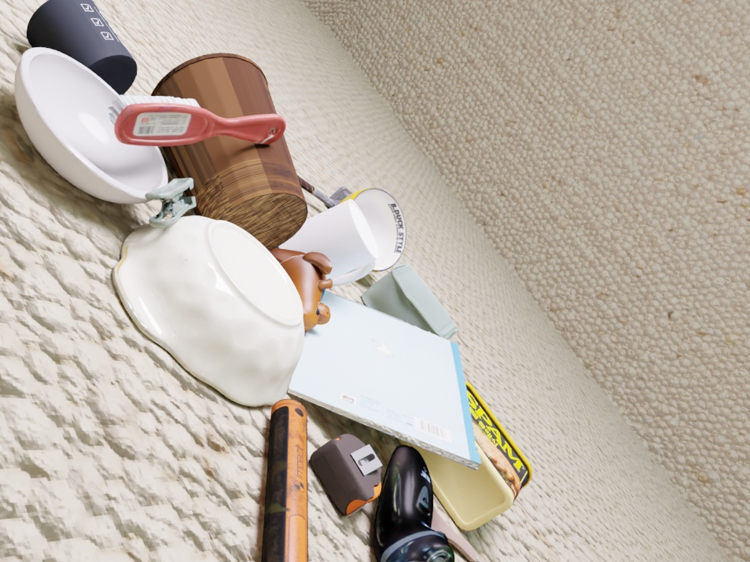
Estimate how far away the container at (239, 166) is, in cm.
72.7
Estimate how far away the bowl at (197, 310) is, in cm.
60.0
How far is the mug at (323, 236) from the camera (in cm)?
82.7
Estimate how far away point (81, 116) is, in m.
0.56
